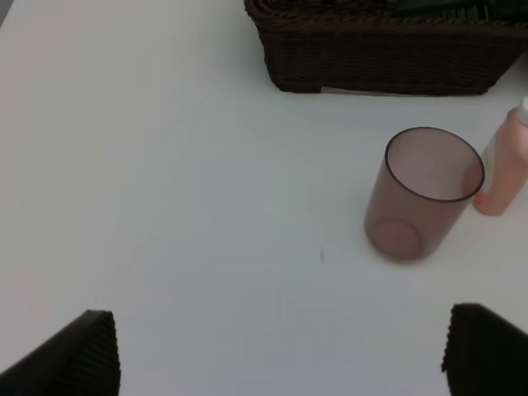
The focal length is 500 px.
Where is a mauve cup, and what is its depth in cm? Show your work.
Location: (431, 171)
Opposite edges: (374, 247), (455, 136)
Size in the image = √((455 − 374)² + (247 − 136)²) = 137 px
Real size ≈ 11.4 cm
Depth = focal length × real size / size in the image = 500 × 11.4 / 137 = 41.6 cm
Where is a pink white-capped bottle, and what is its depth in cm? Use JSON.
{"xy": [505, 157], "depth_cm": 42.5}
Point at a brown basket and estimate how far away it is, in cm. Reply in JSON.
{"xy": [347, 44], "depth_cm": 48.8}
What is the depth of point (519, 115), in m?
0.40
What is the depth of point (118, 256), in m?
0.43
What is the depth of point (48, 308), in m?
0.40
